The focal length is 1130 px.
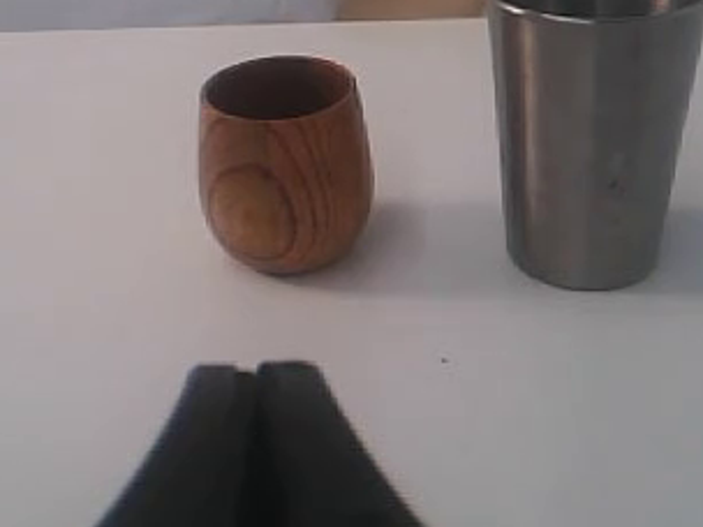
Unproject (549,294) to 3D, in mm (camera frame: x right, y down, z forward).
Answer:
(76, 11, 458)

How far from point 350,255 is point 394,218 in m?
0.037

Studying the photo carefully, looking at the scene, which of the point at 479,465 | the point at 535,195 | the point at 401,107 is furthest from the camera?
the point at 401,107

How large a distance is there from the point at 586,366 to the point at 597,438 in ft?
0.121

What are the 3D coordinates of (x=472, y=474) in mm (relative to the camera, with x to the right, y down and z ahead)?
(37, 65, 375)

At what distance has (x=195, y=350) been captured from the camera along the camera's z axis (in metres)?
0.429

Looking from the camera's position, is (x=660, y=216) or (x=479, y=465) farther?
(x=660, y=216)

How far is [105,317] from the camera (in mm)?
447

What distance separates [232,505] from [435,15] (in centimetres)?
68.6

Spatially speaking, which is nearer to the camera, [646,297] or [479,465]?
[479,465]

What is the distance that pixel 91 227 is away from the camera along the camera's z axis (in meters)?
0.505

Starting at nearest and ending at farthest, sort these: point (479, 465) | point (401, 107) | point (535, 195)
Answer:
point (479, 465), point (535, 195), point (401, 107)

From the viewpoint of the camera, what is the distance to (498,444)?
38.7 cm

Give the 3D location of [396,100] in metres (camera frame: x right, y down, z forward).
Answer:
(0.025, -0.088, 0.616)

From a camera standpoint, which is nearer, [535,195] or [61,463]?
[61,463]

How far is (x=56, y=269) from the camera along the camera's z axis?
47.6cm

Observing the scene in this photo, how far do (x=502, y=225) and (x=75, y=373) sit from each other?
19.5 centimetres

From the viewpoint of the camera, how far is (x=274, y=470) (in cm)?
9.9

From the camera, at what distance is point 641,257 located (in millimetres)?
456

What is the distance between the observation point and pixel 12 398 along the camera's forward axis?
40.6 cm

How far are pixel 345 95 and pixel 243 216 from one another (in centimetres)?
6.2

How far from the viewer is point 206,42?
2.296 ft
